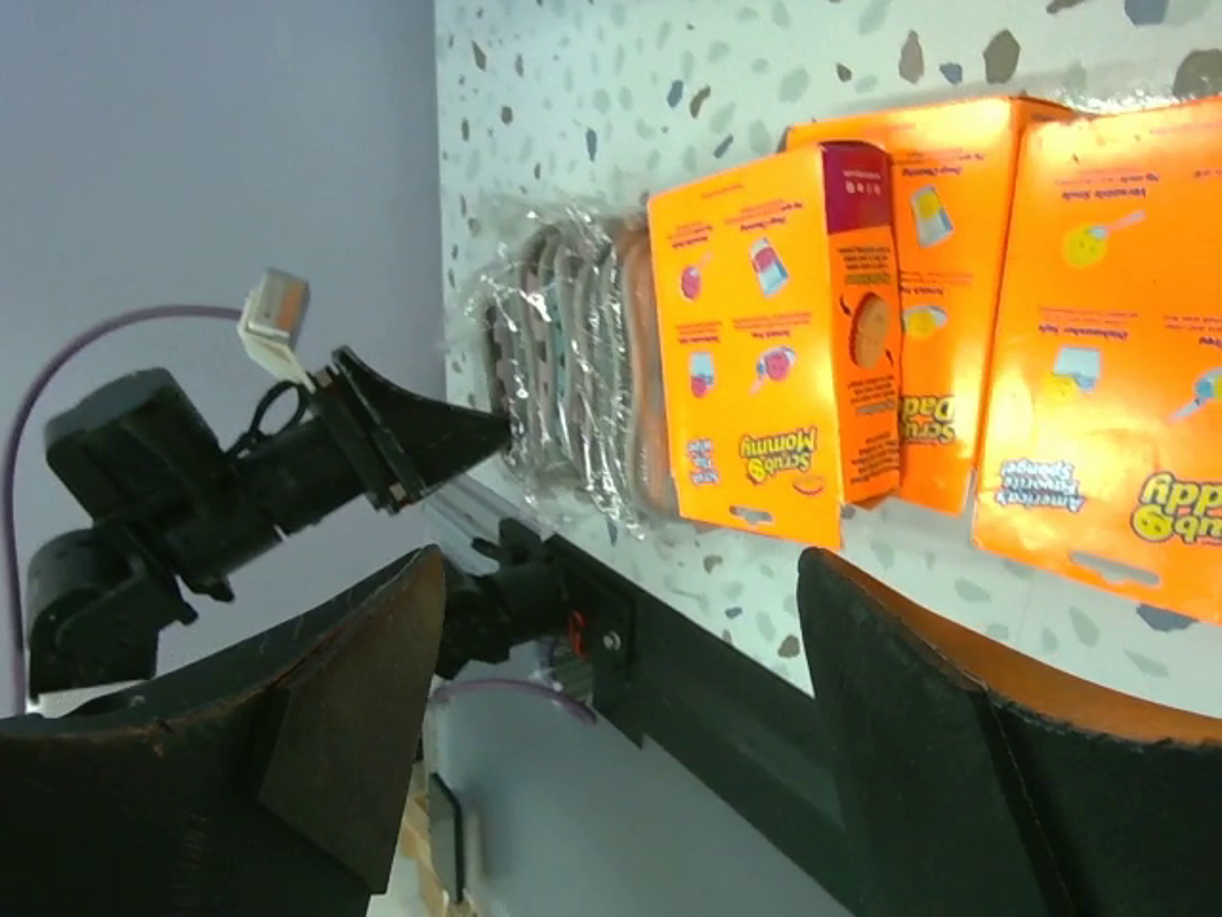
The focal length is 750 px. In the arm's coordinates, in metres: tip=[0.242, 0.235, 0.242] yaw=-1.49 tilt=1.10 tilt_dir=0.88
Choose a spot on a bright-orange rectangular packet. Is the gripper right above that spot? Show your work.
Bright-orange rectangular packet: at (1100, 463)
Spot straight below the gripper: (1067, 456)
Offset right in the picture ≈ 0.011 m
Offset up in the picture ≈ 0.000 m
Picture right, in the arm's axes = (cos(yaw), sin(yaw)) = (cos(-1.49), sin(-1.49)) = (0.081, -0.997)
Picture up, in the arm's axes = (-sin(yaw), cos(yaw)) = (0.997, 0.081)
Move = offset right × picture right + offset up × picture up = 0.011 × (0.081, -0.997) + 0.000 × (0.997, 0.081) = (0.001, -0.011) m
New position = tip + move = (0.242, 0.235) + (0.001, -0.011) = (0.243, 0.224) m
Length of the move = √(0.001² + (-0.011)²) = 0.011 m
Lined up (within 0.02 m)? 0.011 < 0.02, so yes
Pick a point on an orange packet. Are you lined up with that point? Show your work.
Orange packet: at (774, 249)
Spot straight below the gripper: (1067, 456)
Offset right in the picture ≈ -0.094 m
Offset up in the picture ≈ 0.072 m
Picture right, in the arm's axes = (cos(yaw), sin(yaw)) = (cos(-1.49), sin(-1.49)) = (0.081, -0.997)
Picture up, in the arm's axes = (-sin(yaw), cos(yaw)) = (0.997, 0.081)
Move = offset right × picture right + offset up × picture up = -0.094 × (0.081, -0.997) + 0.072 × (0.997, 0.081) = (0.064, 0.100) m
New position = tip + move = (0.242, 0.235) + (0.064, 0.100) = (0.306, 0.335) m
Length of the move = √(0.064² + 0.100²) = 0.119 m
Lined up (within 0.02 m)? 0.119 ≥ 0.02, so no
